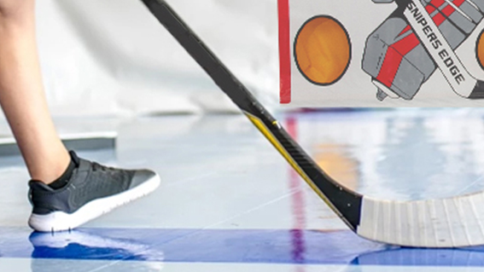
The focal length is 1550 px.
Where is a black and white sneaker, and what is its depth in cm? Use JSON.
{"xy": [87, 195], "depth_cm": 265.8}
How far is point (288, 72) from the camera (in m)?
2.632
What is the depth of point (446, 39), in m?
2.559
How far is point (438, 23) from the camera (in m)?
2.559
